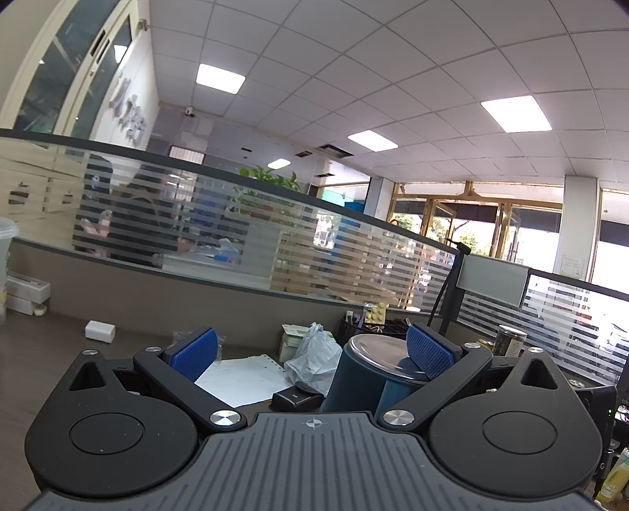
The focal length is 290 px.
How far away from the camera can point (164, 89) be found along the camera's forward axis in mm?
3126

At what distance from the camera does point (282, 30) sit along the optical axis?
1.737 metres

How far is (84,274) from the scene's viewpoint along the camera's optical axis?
0.418 meters

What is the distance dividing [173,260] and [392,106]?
285.4 centimetres

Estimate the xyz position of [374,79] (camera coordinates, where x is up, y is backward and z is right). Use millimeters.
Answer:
(1632, -2202, 540)

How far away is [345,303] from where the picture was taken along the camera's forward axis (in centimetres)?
64.9

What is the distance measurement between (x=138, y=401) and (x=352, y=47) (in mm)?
2460

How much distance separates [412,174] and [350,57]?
115.85 inches

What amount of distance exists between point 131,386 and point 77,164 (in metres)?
0.521

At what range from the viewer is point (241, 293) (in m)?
0.553

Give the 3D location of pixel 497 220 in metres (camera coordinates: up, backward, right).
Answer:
(0.636, -3.635, 2.672)

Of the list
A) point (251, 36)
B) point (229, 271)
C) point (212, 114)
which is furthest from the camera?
point (212, 114)

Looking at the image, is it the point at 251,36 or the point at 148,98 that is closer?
the point at 251,36

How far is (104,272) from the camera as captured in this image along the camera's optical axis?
17.15 inches

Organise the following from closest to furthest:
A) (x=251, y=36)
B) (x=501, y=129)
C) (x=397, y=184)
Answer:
(x=251, y=36), (x=501, y=129), (x=397, y=184)

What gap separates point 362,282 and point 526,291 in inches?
17.38

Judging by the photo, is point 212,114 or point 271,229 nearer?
point 271,229

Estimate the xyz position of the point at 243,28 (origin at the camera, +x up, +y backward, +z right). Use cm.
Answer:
(189.8, -175.0, -56.6)

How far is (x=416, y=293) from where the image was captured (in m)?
0.757

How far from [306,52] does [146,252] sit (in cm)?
234.3

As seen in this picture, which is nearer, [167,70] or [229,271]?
[229,271]

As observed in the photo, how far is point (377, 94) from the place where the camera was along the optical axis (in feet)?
8.040

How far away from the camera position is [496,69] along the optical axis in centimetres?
142.7
